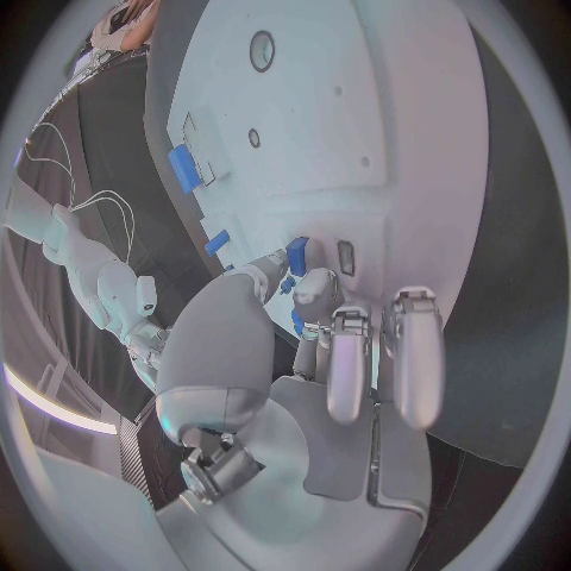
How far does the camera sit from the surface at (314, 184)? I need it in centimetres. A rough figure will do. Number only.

9

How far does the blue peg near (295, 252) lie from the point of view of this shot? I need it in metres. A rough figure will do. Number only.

0.12

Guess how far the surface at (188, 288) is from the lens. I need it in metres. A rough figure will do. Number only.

1.07

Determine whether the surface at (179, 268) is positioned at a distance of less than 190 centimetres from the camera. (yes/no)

yes

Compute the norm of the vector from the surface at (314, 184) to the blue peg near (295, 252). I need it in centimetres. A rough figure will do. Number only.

4

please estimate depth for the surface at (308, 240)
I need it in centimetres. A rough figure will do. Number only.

12

